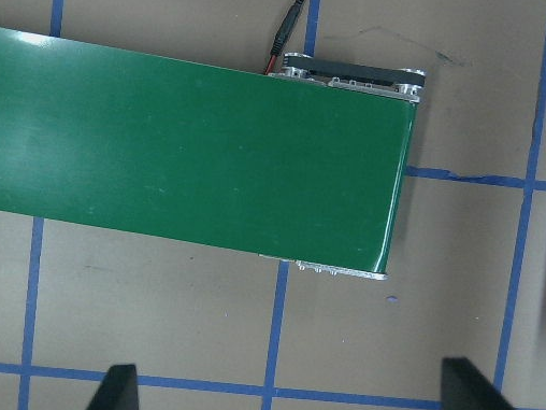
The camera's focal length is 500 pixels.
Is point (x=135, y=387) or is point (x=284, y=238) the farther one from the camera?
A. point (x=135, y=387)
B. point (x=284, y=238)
B
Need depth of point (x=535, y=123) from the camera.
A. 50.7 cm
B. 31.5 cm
A
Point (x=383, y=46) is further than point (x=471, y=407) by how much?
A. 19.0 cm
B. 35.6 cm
B
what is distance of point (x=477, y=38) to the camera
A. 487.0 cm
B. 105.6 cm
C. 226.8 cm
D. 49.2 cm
D
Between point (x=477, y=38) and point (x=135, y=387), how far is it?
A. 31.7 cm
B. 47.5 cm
B
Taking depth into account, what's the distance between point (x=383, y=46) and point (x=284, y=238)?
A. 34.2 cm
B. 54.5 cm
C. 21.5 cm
C
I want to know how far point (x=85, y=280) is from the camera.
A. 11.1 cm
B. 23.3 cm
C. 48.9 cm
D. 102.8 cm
C
